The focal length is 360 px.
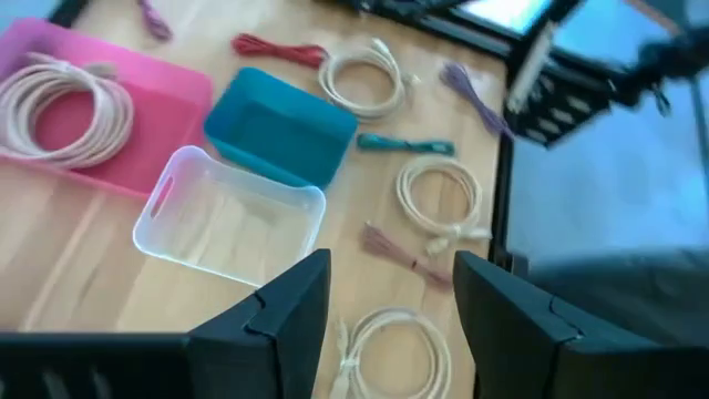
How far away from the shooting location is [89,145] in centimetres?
44.5

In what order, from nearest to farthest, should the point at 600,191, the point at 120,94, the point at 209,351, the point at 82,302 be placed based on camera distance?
the point at 209,351 < the point at 82,302 < the point at 120,94 < the point at 600,191

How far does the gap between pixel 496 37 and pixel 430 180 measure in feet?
1.17

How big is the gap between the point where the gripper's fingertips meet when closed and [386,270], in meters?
0.42

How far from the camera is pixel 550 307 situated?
0.07 meters

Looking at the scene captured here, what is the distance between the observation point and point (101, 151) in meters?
0.46

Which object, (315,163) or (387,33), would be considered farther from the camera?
(387,33)

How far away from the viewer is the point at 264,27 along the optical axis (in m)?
0.61

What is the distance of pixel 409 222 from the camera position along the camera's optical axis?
21.85 inches

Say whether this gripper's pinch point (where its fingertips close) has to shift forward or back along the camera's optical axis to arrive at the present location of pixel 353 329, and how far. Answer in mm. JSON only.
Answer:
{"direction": "forward", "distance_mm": 376}

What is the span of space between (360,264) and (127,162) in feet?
1.16

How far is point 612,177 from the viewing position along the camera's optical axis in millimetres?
1656

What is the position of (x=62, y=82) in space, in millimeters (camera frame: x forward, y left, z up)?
(482, 401, 163)

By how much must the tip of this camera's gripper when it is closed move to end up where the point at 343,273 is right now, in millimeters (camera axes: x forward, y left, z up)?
(399, 30, -80)

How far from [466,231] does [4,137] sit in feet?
2.03

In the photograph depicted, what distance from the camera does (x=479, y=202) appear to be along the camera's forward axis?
0.58 m

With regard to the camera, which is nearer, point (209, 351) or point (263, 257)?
point (209, 351)

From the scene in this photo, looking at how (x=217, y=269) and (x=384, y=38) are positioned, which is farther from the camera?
(x=384, y=38)

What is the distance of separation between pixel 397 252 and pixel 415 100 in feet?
0.91

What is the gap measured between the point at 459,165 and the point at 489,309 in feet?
1.75

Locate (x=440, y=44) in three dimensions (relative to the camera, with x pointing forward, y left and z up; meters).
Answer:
(0.692, -0.159, 0.306)

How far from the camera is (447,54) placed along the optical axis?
0.69 m

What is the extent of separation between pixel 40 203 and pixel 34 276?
9.3 cm

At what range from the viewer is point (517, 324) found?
0.07 meters

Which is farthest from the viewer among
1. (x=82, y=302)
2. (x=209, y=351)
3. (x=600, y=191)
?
(x=600, y=191)

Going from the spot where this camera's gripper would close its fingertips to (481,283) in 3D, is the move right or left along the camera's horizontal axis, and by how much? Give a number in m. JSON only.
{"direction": "right", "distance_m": 0.019}

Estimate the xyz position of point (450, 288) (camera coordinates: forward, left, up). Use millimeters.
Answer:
(533, -137, -127)
